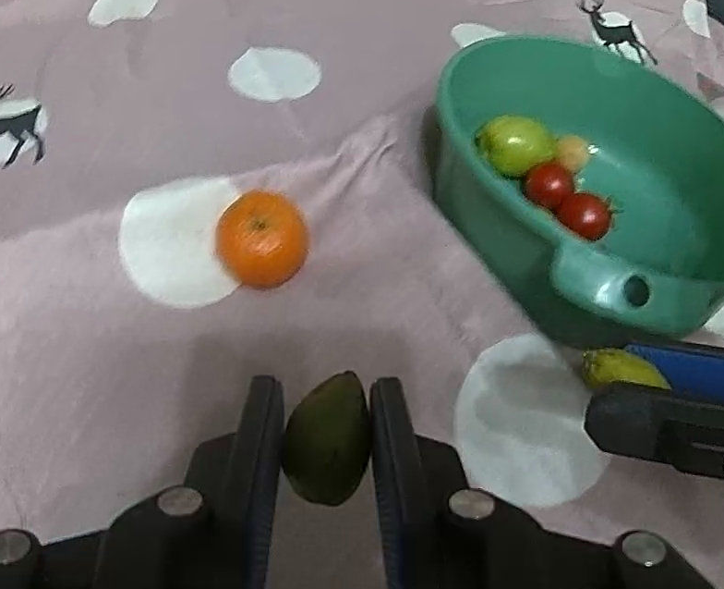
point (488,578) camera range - 0.067 m
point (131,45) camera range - 0.393 m
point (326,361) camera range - 0.246 m
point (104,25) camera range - 0.412 m
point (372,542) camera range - 0.201 m
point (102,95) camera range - 0.350 m
